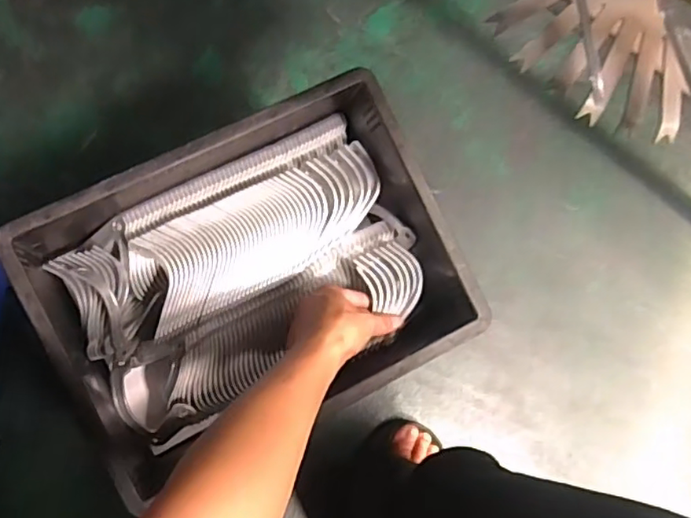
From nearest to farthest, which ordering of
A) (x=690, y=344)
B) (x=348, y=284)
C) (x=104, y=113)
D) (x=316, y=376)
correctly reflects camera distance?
(x=316, y=376) → (x=348, y=284) → (x=104, y=113) → (x=690, y=344)

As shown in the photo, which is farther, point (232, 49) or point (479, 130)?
point (479, 130)

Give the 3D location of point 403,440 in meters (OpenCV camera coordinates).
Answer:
(0.064, 0.210, 0.687)

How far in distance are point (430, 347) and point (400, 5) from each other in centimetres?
48.7

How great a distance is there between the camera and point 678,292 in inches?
33.29

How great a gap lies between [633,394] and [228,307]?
0.558m

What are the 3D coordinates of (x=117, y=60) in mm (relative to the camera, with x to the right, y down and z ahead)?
(-272, -236, 686)

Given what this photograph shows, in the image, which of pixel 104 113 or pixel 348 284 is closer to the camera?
pixel 348 284

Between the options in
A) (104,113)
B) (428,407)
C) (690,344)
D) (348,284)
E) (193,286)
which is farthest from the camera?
(690,344)

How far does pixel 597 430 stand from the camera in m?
0.779

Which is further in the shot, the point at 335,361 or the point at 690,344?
the point at 690,344

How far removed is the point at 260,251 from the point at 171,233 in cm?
7.9

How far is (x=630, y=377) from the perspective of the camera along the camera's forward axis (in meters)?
0.803

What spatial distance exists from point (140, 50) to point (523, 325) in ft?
1.902

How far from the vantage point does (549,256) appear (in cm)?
80.2

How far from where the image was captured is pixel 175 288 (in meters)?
0.493

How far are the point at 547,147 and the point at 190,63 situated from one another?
0.462 metres

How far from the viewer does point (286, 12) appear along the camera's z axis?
0.745 meters

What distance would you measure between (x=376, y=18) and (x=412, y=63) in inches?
2.84

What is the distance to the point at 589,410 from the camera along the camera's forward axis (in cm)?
78.0

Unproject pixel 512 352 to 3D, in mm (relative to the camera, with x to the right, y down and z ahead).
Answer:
(203, 118, 769)

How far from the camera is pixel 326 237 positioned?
0.538 metres

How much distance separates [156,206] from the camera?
1.687ft
